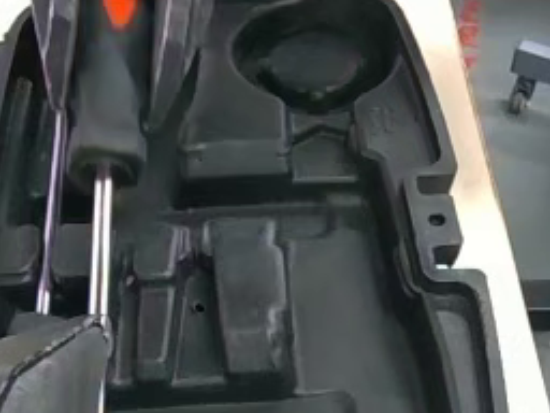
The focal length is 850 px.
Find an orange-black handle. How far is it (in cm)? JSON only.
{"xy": [114, 31], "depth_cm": 24.9}
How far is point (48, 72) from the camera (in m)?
0.244
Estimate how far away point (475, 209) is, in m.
0.285
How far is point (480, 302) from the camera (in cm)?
23.1
